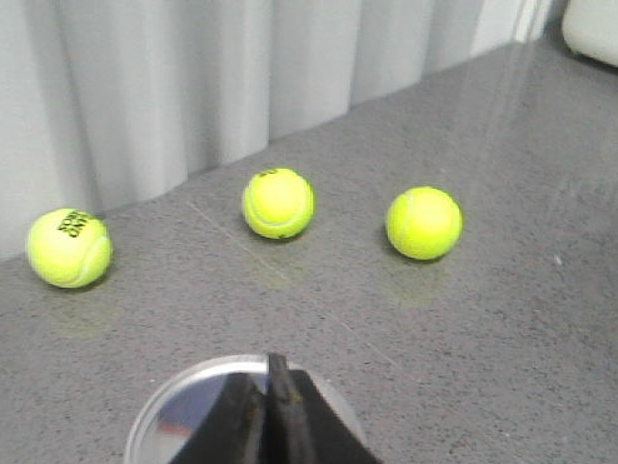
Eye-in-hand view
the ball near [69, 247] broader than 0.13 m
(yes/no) no
